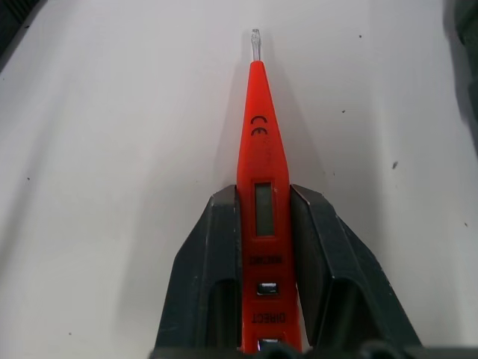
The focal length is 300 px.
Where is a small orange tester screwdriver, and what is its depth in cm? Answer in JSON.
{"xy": [261, 188], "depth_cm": 8.7}
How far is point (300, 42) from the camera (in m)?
0.116
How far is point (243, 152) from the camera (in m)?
0.092
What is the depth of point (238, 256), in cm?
6.5
